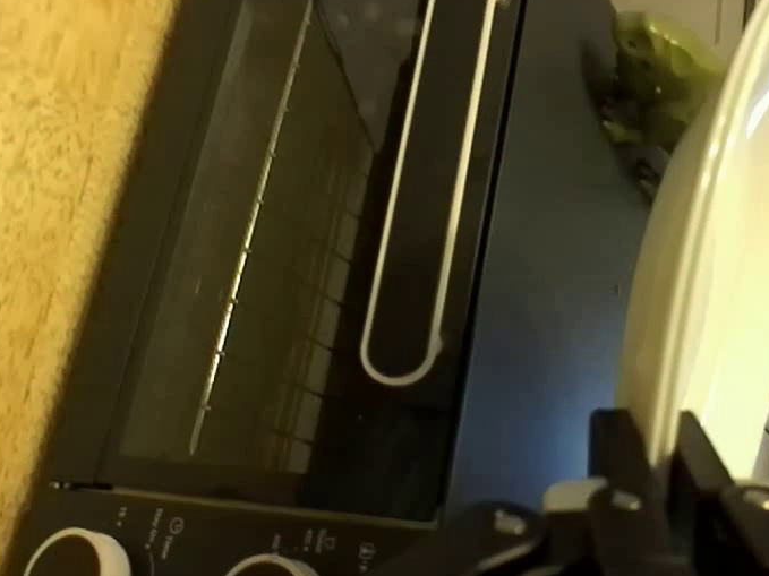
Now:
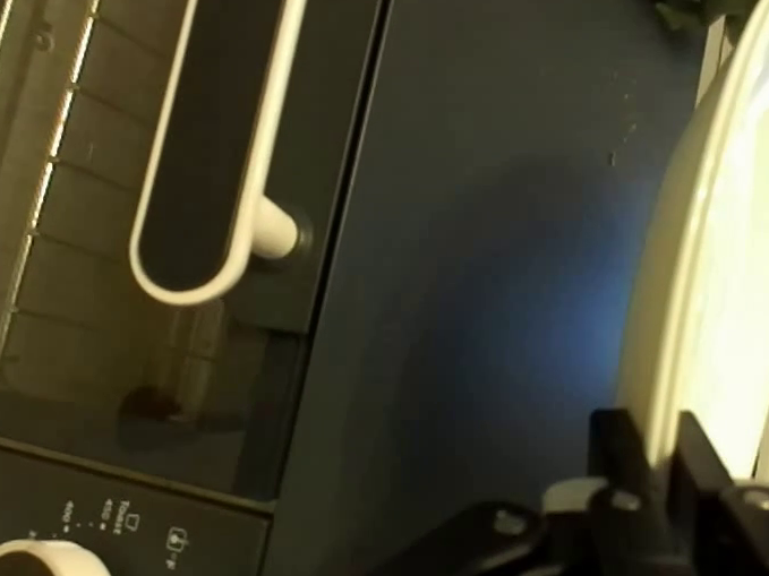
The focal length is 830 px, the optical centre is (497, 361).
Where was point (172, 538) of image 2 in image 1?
[363, 550]
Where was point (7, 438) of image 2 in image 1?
[215, 497]
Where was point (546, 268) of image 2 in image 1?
[580, 368]
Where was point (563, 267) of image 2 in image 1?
[590, 368]
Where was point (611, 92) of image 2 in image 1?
[613, 243]
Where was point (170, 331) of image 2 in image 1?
[338, 414]
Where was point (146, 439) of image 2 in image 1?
[331, 488]
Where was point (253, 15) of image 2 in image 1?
[429, 211]
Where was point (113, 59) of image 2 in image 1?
[268, 230]
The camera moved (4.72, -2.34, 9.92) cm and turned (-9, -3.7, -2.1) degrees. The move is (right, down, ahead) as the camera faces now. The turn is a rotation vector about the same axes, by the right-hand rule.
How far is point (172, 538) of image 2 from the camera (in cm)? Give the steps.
Same point in image 1: (363, 550)
Lens distortion: small
Corrected for the turn = (363, 550) rotated by (9, 3.7, 2.1) degrees = (416, 412)
Parallax in x = 416 - 172 = 244 px
Pixels from centre = 416 - 497 = -81 px
Depth = (focal length × move right - pixels from centre × move ahead) / parallax = (830 × 4.72 - (-81) × 9.92) / 244 = (3917.6 - (-803.52)) / 244 = 4721.12 / 244 = 19.3 cm
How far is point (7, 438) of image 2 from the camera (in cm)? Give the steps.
Same point in image 1: (215, 497)
Lens distortion: small
Corrected for the turn = (215, 497) rotated by (9, 3.7, 2.1) degrees = (274, 355)
Parallax in x = 274 - 7 = 267 px
Pixels from centre = 274 - 497 = -223 px
Depth = (focal length × move right - pixels from centre × move ahead) / parallax = (830 × 4.72 - (-223) × 9.92) / 267 = (3917.6 - (-2212.16)) / 267 = 6129.76 / 267 = 23.0 cm
